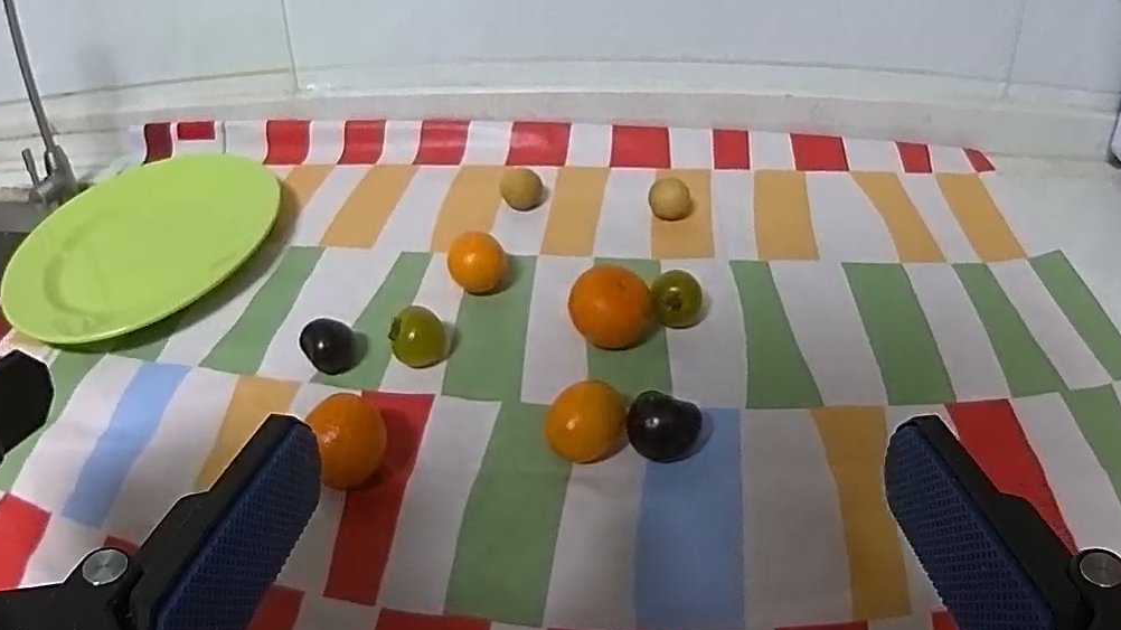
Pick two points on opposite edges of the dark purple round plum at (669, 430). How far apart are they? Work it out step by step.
Real size ~ 3.3 cm
Opposite edges: (627, 416), (702, 442)
Apparent size = sqrt((702 - 627)**2 + (442 - 416)**2) = 79 px
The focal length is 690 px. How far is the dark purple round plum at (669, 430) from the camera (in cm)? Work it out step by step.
Distance = focal length * real size / apparent size = 690 * 3.3 / 79 = 28.8 cm
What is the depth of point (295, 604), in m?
0.208
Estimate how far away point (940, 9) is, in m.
0.470
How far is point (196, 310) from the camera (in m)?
0.351
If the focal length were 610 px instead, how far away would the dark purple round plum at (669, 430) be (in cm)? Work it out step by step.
Distance = focal length * real size / apparent size = 610 * 3.3 / 79 = 25.5 cm
